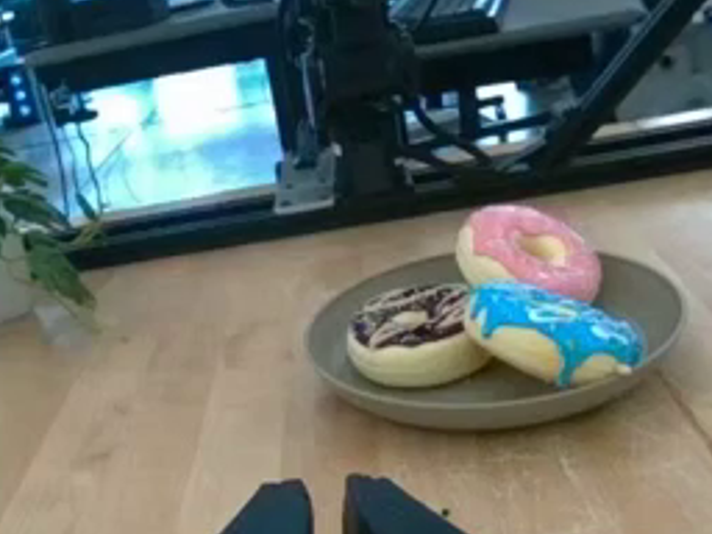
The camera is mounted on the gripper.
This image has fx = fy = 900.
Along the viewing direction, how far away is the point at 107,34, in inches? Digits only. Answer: 49.4
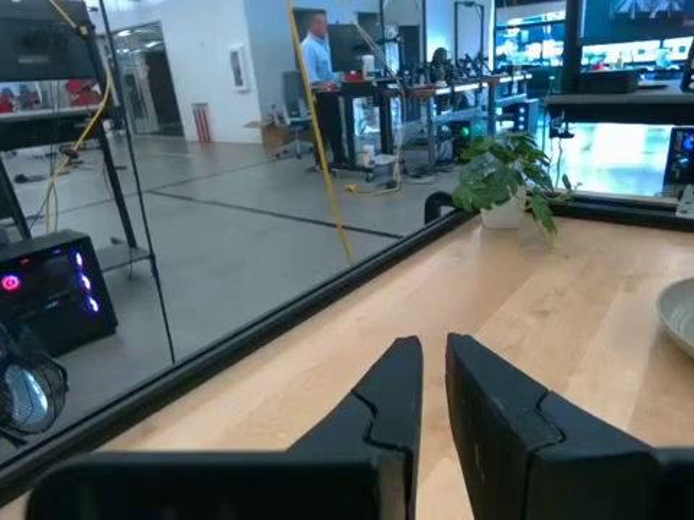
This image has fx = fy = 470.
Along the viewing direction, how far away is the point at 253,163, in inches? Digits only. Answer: 210.6
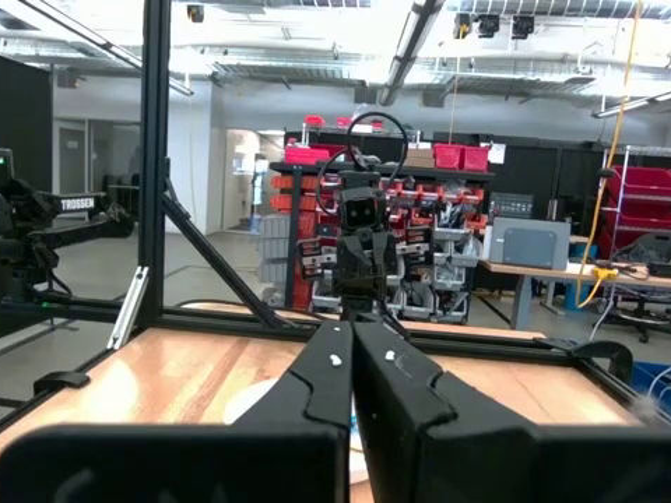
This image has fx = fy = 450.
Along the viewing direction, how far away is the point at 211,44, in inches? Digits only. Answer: 171.1
